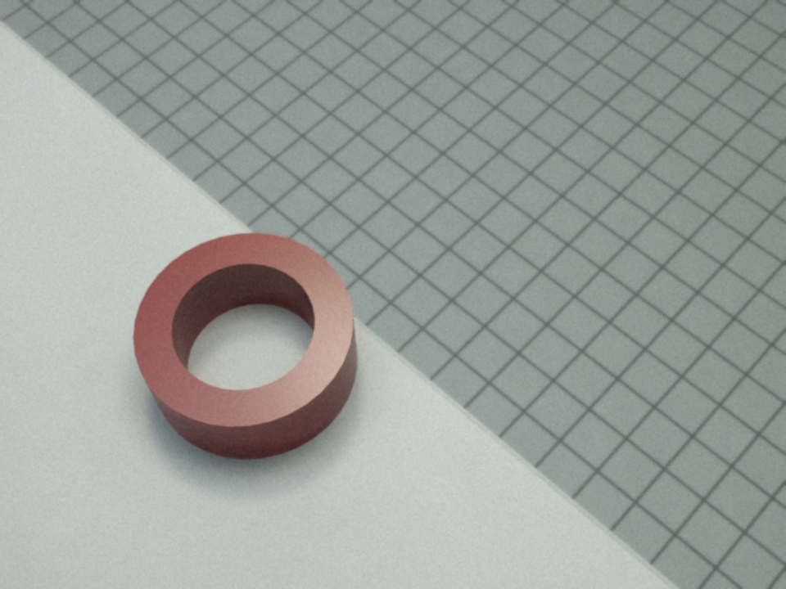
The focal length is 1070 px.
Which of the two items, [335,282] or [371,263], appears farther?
[371,263]

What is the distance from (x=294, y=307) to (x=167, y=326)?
0.033 metres

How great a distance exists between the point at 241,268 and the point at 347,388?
0.037 meters

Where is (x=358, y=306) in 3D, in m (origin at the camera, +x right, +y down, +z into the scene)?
(-0.039, 0.013, 1.201)

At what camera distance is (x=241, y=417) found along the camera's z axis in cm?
22.6

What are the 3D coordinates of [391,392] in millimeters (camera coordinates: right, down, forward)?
(0, 23, 249)

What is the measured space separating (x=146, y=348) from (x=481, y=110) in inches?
44.96

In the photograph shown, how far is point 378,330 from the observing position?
3.888ft

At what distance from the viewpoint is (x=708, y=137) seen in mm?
1309

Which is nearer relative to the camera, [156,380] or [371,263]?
[156,380]

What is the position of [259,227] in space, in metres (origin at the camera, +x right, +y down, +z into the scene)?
(-0.157, -0.079, 1.258)

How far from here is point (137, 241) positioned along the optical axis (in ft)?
0.893

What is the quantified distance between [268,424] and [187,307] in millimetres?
37

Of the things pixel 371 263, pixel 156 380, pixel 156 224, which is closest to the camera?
pixel 156 380

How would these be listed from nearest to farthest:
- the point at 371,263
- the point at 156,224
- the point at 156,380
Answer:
the point at 156,380, the point at 156,224, the point at 371,263

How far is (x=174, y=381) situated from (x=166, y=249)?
51 millimetres

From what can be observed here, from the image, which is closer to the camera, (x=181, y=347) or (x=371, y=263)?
(x=181, y=347)

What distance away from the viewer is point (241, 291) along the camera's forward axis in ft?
0.840

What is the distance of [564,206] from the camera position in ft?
4.143

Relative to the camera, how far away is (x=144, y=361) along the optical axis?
0.234 meters

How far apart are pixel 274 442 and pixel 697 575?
0.901 m

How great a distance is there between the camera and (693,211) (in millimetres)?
1255

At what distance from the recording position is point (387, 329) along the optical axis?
118.6 cm
